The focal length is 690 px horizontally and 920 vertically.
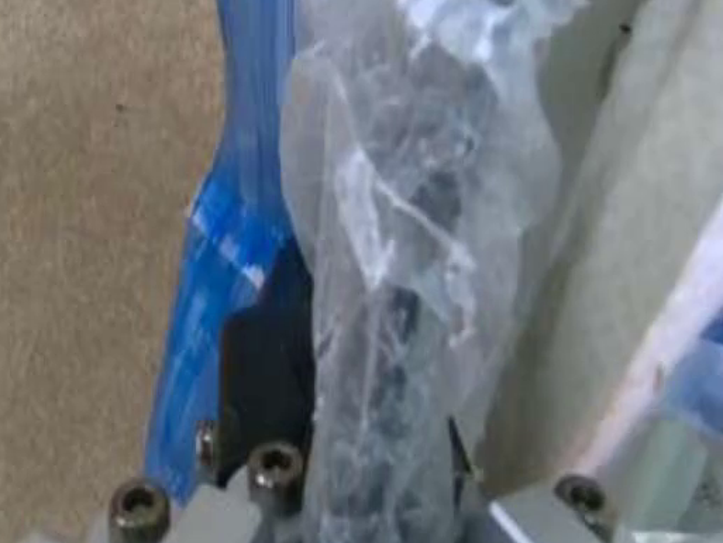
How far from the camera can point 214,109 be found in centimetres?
44.9

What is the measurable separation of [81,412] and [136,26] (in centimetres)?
19.6

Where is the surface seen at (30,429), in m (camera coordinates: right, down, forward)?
(-0.191, 0.069, 0.370)

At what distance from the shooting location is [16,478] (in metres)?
0.36

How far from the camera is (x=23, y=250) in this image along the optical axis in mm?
391

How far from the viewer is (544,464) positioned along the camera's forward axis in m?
0.13

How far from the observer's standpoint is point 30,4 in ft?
1.40

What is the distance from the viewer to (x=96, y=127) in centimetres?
42.1

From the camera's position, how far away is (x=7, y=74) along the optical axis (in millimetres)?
411

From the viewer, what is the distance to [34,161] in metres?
0.40

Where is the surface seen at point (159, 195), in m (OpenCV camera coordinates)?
(-0.128, -0.036, 0.425)

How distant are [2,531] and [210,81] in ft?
0.81

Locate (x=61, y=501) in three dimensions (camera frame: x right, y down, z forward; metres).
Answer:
(-0.171, 0.099, 0.367)

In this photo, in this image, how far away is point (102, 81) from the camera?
0.43 metres

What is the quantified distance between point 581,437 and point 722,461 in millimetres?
46
